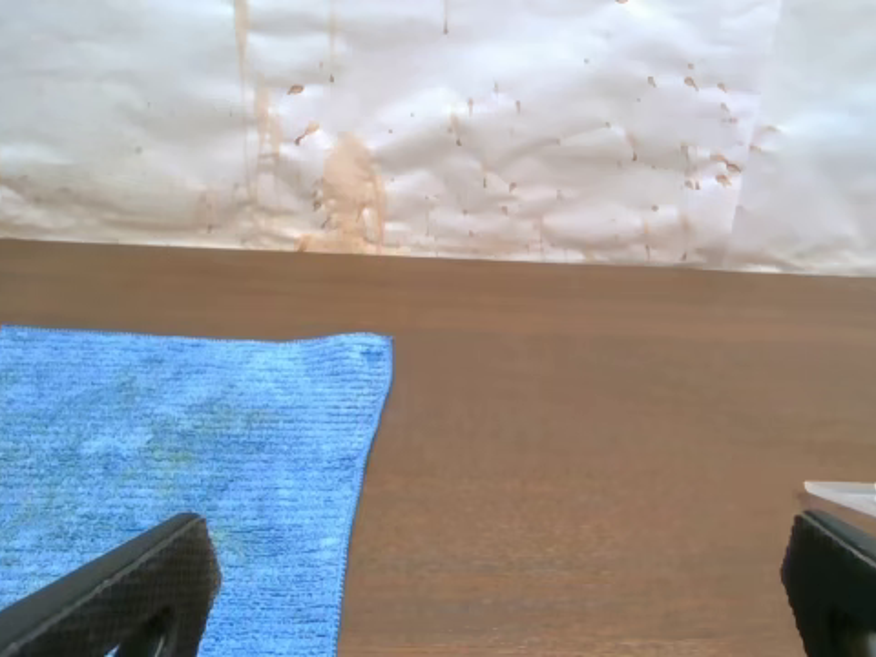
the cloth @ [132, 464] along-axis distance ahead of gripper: 18.1 cm
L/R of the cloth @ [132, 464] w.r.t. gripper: left
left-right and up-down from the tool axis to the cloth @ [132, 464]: 21.4 cm to the left, then 14.4 cm down
